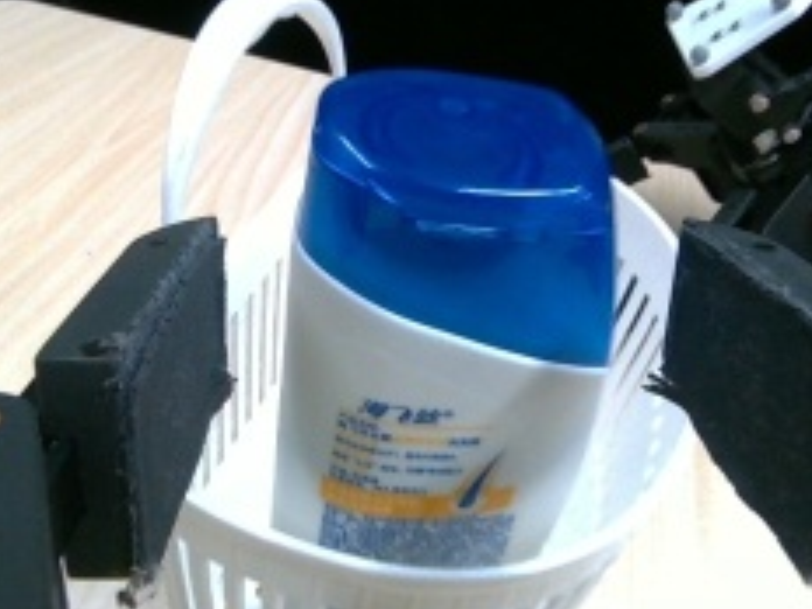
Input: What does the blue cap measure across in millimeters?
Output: Approximately 43 millimetres.
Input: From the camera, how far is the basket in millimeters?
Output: Around 135 millimetres.
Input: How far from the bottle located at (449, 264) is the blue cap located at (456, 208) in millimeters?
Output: 8 millimetres
